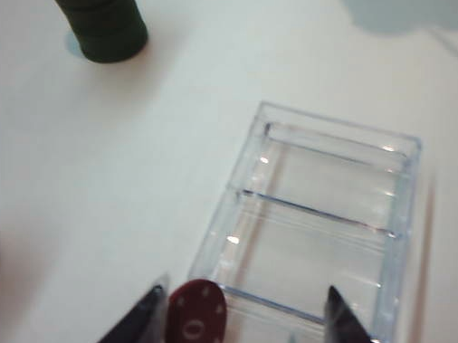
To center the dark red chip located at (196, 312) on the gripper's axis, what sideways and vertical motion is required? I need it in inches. 0.8 inches to the left; 1.7 inches down
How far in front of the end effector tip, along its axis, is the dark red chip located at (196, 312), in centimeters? about 3.1 centimeters
